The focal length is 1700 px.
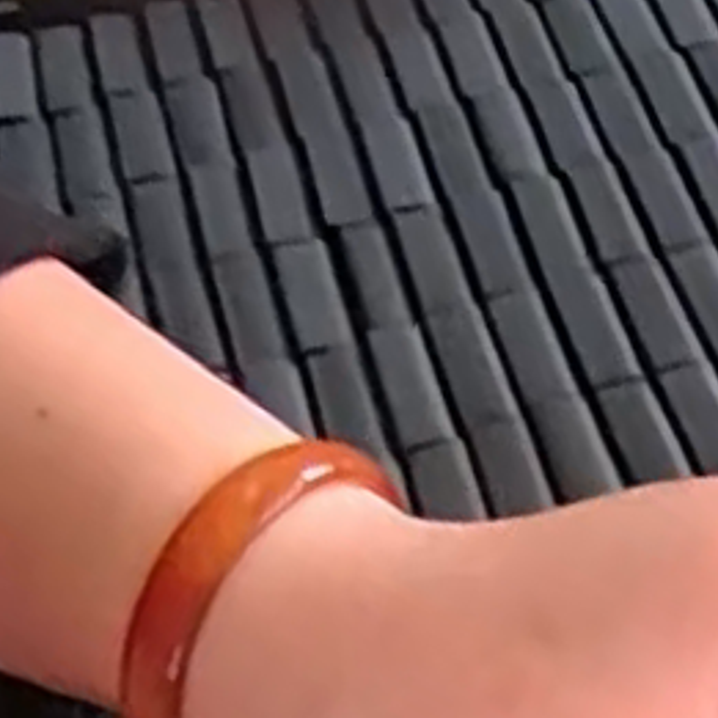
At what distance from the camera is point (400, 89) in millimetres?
444

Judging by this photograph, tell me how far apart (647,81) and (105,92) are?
0.474ft

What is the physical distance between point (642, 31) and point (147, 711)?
0.25m

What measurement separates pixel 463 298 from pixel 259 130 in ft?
0.25

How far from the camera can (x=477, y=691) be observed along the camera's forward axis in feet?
0.78

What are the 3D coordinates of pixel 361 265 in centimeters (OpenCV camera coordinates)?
(0.1, -2.3, 41.0)

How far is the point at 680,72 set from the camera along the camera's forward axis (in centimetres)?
44.2

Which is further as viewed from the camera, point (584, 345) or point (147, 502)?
point (584, 345)

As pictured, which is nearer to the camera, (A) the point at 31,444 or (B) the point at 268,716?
(B) the point at 268,716

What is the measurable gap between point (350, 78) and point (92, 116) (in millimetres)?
69

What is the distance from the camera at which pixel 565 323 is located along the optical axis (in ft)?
1.30

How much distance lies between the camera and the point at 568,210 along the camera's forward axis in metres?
0.42

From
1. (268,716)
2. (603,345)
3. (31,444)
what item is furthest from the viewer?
(603,345)

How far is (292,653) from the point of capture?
0.844 feet

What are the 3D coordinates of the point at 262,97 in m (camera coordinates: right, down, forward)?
(-0.025, -0.069, 0.444)

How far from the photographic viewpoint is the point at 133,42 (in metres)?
0.46

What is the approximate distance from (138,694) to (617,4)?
26.0cm

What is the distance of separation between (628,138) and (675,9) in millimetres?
51

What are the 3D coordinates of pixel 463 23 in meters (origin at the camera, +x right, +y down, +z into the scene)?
(0.029, -0.092, 0.458)

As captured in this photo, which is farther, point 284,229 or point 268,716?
point 284,229

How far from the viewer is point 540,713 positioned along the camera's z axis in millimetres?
235

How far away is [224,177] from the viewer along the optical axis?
0.43m

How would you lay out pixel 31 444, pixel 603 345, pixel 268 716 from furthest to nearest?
pixel 603 345 → pixel 31 444 → pixel 268 716
